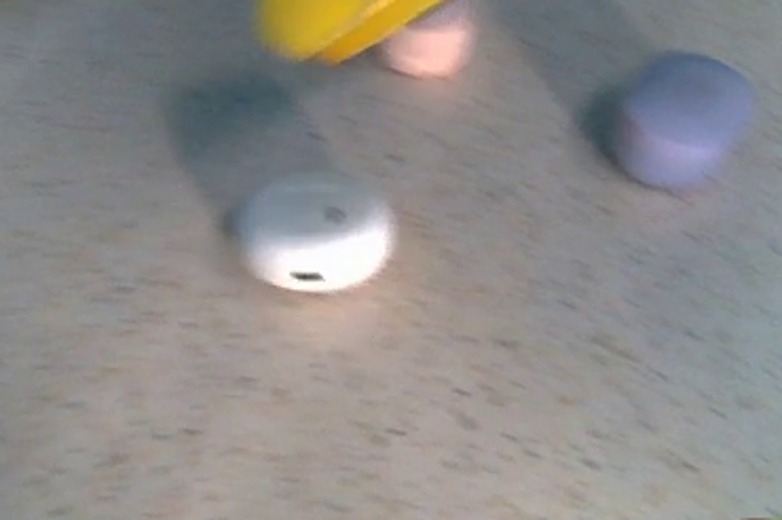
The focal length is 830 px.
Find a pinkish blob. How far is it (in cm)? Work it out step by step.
Pixel: (427, 47)
Endpoints: (393, 70), (475, 25)
Size in pixels = √((475 − 393)² + (70 − 25)²) = 94 px
Real size ≈ 3.6 cm
Depth = focal length × real size / size in pixels = 830 × 3.6 / 94 = 31.8 cm
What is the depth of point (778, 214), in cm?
29.1
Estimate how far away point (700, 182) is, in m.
0.300
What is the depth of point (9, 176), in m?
0.295
